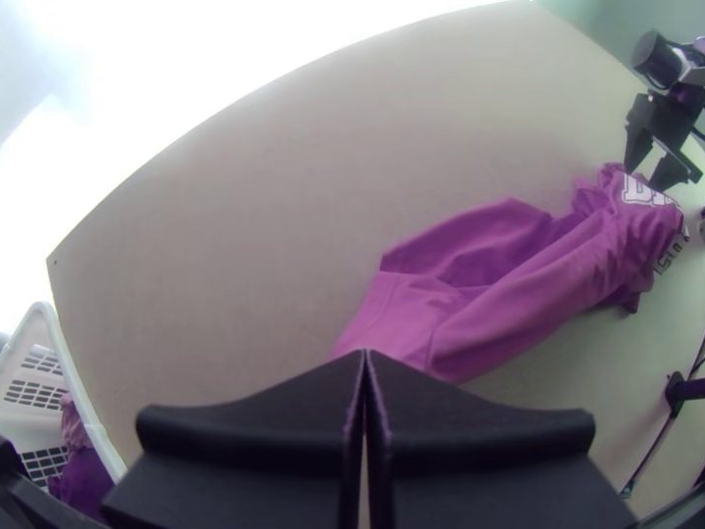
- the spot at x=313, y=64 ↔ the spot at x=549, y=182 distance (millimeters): 401
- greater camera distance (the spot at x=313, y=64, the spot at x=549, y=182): spot at x=313, y=64
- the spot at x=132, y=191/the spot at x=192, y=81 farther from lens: spot at x=192, y=81
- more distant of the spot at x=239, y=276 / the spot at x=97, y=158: spot at x=97, y=158
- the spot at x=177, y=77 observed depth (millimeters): 465
